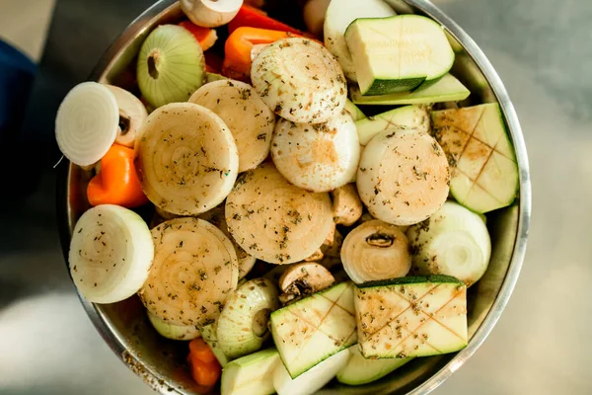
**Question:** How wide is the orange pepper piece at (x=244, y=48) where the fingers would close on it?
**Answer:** 4.3 cm or so.

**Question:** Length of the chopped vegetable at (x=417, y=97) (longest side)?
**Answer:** 7.9 cm or so.

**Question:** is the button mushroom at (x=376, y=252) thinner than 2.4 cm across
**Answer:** No.

